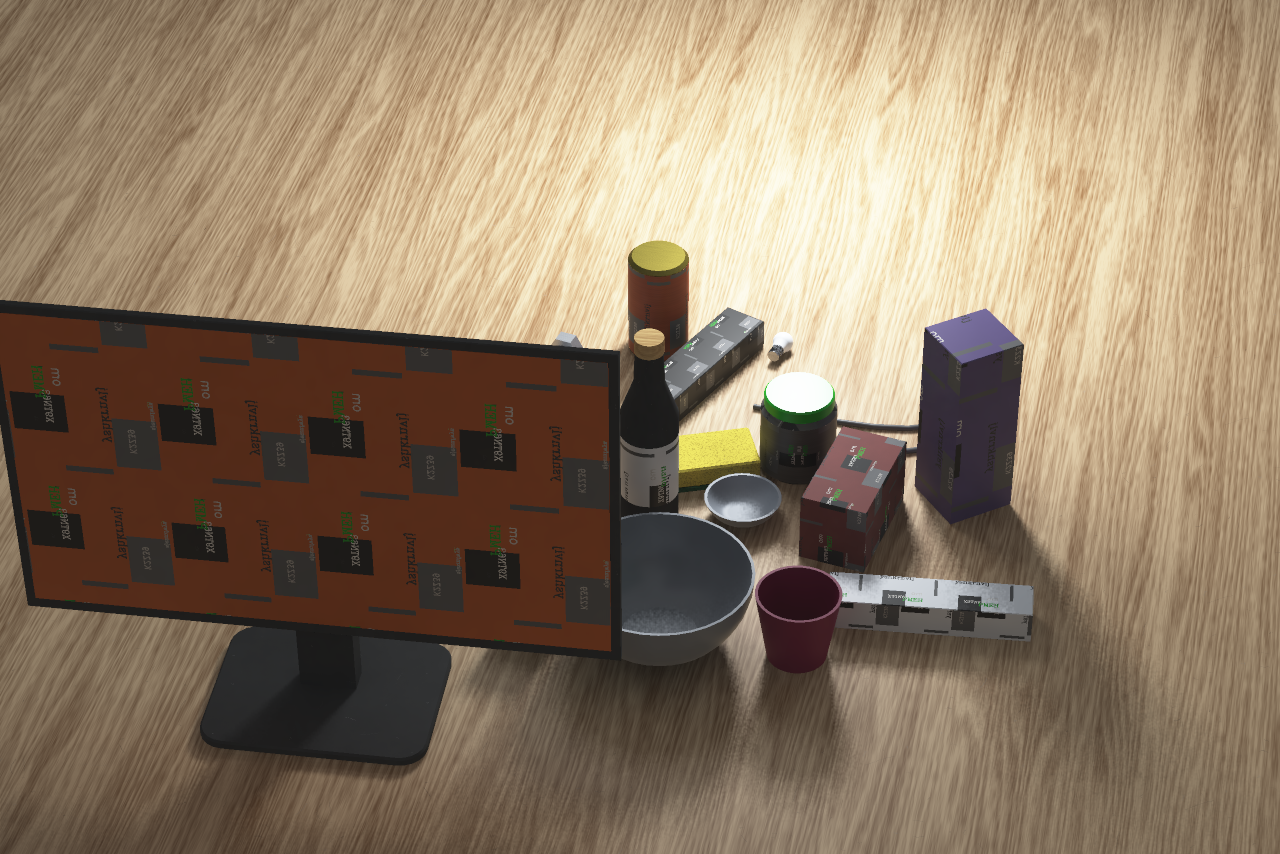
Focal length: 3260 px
**Question:** closest to cam between the point at (790, 635) and the point at (476, 330)?
**Answer:** The point at (790, 635)

**Question:** What's the z-distance of the bottle at (649, 433) from the camera?
**Answer:** 3.25 m

**Question:** Guess how far the box at (852, 499) is from the lens.
**Answer:** 3.26 m

